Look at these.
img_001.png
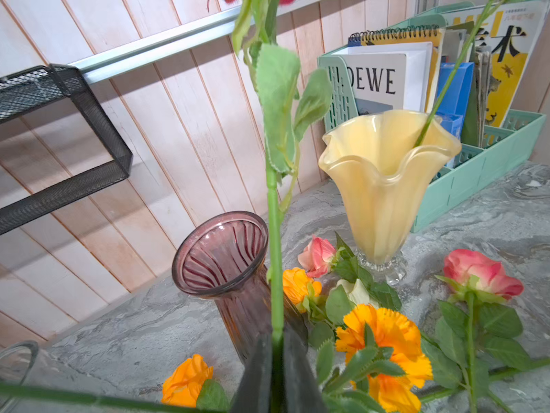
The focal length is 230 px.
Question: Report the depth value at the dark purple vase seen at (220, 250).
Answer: It's 247 mm away.

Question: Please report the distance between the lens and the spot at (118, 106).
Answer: Maybe 399 mm.

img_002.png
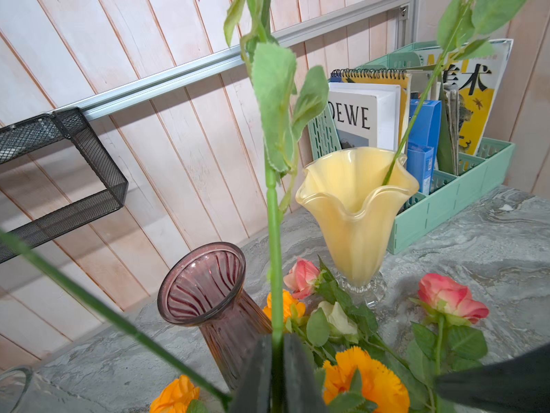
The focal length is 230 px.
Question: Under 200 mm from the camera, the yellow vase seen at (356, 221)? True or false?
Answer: false

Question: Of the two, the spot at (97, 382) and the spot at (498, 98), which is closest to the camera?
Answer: It's the spot at (97, 382).

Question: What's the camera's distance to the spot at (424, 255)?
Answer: 428 mm.

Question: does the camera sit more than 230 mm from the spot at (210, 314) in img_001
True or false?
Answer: true

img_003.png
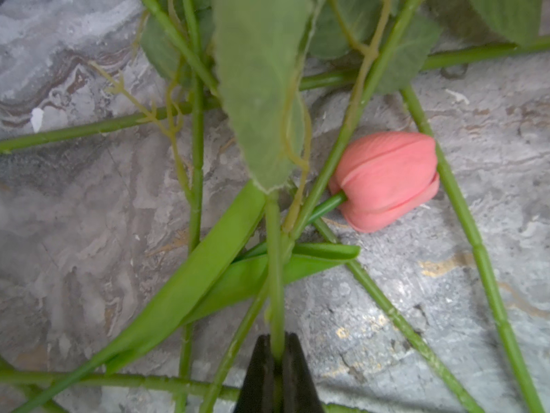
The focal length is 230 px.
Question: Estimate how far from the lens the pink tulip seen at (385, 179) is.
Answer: It's about 81 mm away.

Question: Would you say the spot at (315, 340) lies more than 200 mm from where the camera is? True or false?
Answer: false

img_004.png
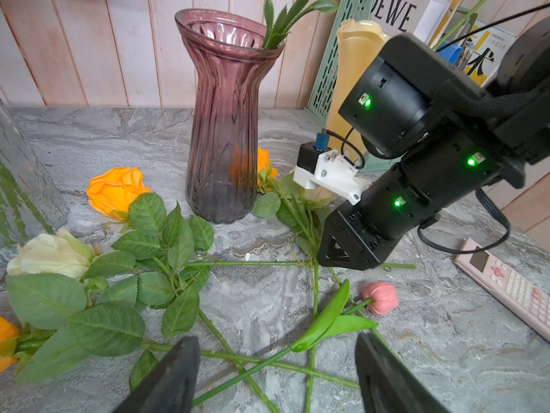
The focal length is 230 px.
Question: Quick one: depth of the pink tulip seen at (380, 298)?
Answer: Somewhere near 282 mm.

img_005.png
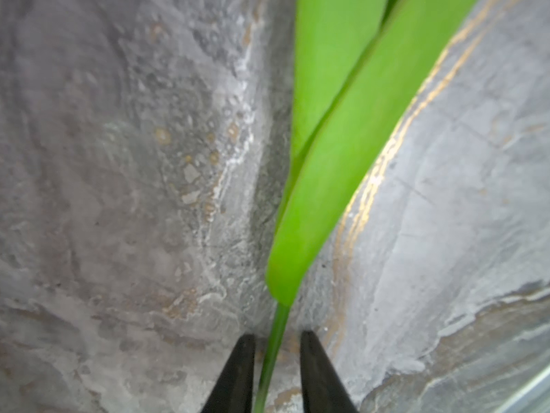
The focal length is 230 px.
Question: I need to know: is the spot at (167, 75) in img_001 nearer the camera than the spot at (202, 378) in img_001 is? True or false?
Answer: false

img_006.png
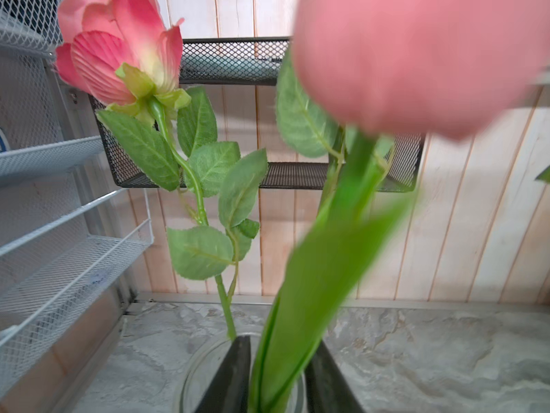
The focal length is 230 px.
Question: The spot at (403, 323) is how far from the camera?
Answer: I'd say 393 mm.

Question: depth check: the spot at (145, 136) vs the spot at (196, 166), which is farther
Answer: That would be the spot at (196, 166).

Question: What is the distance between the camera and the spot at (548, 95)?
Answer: Maybe 335 mm.

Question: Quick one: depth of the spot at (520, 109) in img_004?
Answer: That's 133 mm.

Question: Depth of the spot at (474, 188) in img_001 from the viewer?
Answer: It's about 442 mm away.

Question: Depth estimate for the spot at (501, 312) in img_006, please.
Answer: It's 414 mm away.

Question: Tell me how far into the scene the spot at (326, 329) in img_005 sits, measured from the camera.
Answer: I'd say 87 mm.

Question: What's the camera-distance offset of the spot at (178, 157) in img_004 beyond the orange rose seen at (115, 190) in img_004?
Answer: That's about 132 mm.

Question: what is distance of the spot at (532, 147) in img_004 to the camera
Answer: 137 mm, roughly.

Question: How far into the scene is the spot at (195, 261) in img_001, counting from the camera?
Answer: 231 mm or so.

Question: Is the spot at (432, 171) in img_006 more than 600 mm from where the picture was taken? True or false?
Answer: false

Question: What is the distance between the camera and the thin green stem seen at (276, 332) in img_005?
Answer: I'd estimate 83 mm.

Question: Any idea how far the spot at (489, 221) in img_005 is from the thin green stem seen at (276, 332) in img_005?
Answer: It comes to 78 mm.

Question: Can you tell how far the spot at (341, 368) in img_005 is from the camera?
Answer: 96 mm or so.

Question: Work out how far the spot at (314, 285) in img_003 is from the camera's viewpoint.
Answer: Around 114 mm.

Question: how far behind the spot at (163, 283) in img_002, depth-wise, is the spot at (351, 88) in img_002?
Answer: That's about 166 mm.

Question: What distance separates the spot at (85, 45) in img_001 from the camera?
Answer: Depth: 358 mm.

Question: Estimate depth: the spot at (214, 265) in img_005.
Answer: Looks like 77 mm.

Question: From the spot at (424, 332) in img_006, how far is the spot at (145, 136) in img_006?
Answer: Around 466 mm, point to point.

